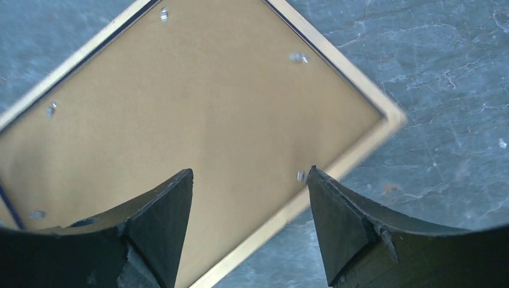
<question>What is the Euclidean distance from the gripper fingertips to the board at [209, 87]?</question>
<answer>19.6 cm</answer>
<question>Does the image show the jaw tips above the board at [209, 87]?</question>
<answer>no</answer>
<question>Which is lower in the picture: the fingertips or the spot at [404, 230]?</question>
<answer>the spot at [404, 230]</answer>
